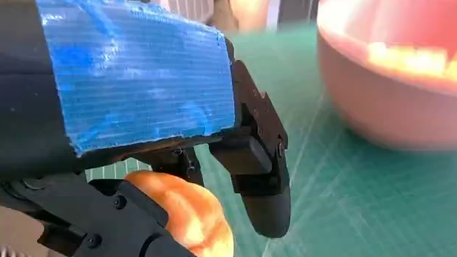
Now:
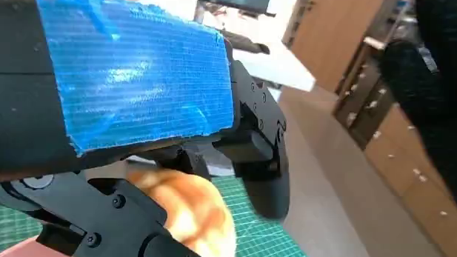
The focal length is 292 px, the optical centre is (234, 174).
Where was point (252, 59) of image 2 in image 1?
out of view
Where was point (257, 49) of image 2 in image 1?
out of view
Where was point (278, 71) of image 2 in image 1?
out of view
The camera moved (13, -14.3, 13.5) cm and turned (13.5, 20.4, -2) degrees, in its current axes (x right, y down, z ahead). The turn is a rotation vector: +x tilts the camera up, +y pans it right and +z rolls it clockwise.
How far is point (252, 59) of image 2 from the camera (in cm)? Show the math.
Same point in image 1: out of view, so can't triangulate
Estimated depth ~ 107.5 cm
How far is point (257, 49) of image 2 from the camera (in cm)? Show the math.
Same point in image 1: out of view, so can't triangulate
Estimated depth ~ 115.9 cm
